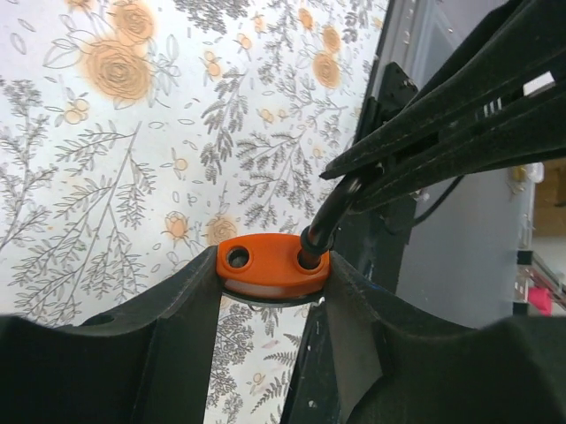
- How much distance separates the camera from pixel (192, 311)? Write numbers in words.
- nine centimetres
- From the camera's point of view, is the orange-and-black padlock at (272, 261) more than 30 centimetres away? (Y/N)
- N
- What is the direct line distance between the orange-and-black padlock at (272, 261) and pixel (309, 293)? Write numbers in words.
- two centimetres
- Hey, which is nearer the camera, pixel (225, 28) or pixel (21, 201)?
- pixel (21, 201)
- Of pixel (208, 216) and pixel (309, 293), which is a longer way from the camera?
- pixel (208, 216)
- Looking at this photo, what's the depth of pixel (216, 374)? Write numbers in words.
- twenty-seven centimetres
